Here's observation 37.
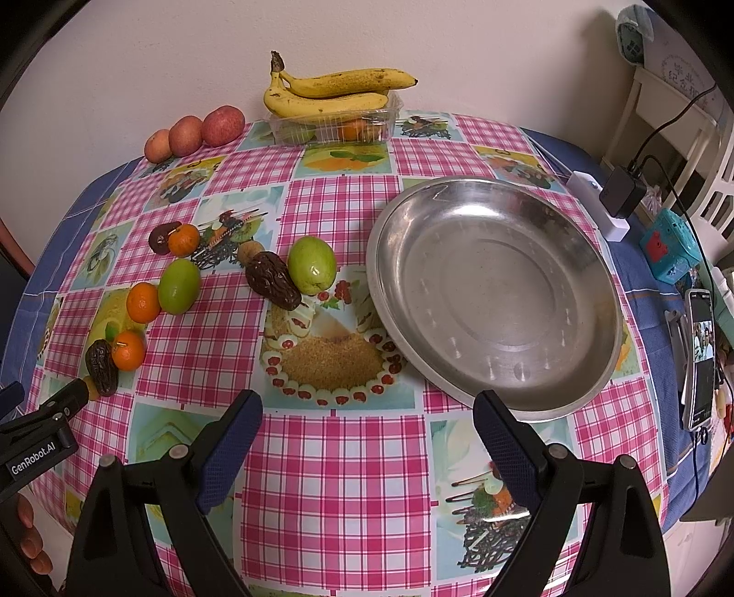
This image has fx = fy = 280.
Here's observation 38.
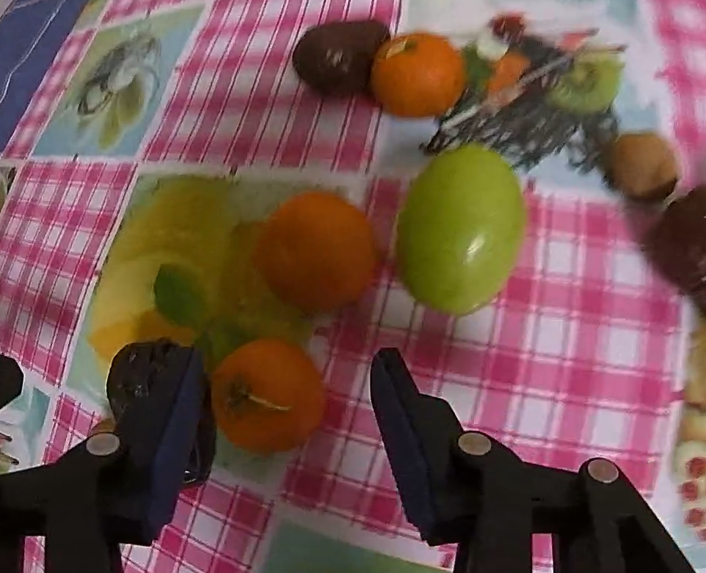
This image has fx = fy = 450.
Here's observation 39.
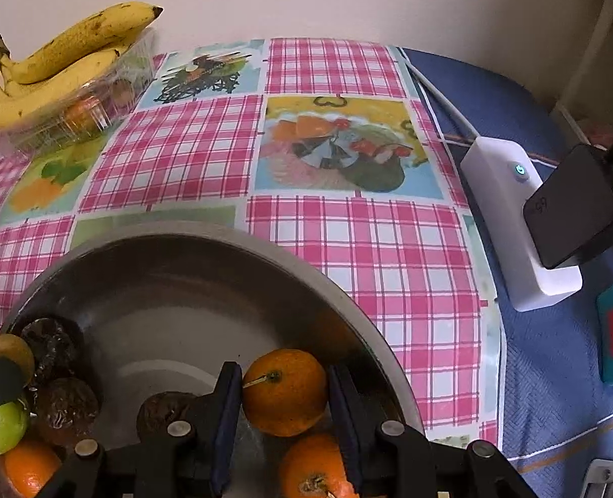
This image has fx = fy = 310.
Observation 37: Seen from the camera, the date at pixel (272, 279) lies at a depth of 0.20 meters.
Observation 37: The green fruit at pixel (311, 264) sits 0.20 meters from the camera.
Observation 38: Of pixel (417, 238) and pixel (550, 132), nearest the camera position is pixel (417, 238).
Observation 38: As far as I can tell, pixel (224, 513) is 0.14 meters from the camera.
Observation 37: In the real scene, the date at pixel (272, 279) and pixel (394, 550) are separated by 0.21 meters, point to point.
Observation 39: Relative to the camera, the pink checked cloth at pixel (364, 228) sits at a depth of 0.16 meters.
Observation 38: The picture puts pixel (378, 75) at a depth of 0.15 meters.
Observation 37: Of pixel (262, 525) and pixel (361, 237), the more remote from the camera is pixel (361, 237).
